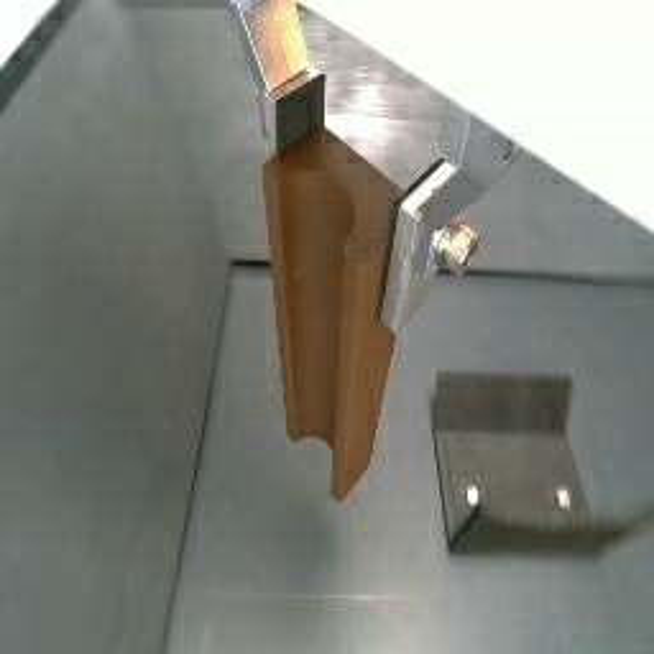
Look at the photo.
* **sensor-to-point (553, 540) distance (centimeters):** 28.9
* **sensor-to-point (284, 205) distance (centimeters):** 14.3
* **distant one of point (26, 157), point (312, 389):** point (26, 157)
* **dist point (141, 412) to point (312, 389) (centimeters):** 16.2
* **front-most of point (499, 195), point (141, 412):** point (141, 412)
